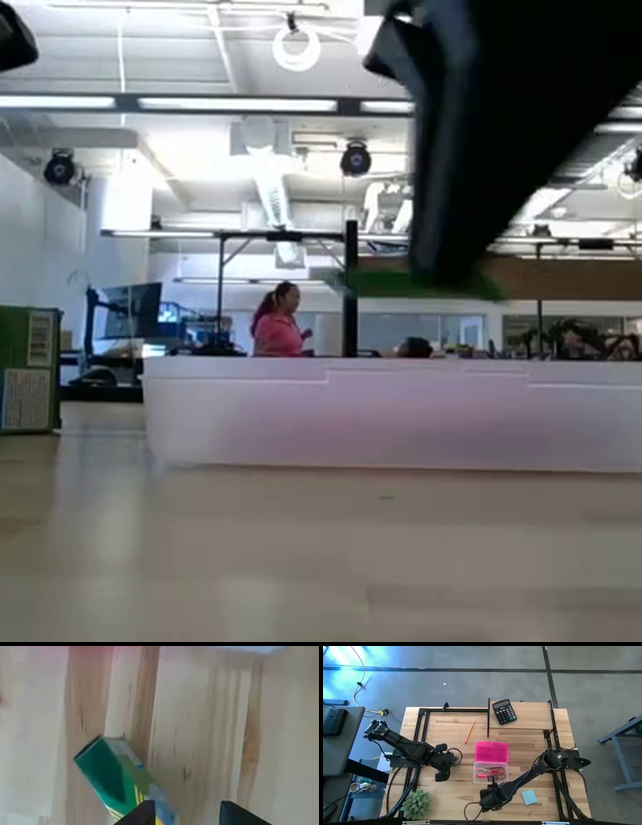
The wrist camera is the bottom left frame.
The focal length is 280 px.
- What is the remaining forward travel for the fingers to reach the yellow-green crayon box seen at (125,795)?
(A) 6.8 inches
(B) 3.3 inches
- B
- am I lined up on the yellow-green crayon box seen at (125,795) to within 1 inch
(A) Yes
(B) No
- B
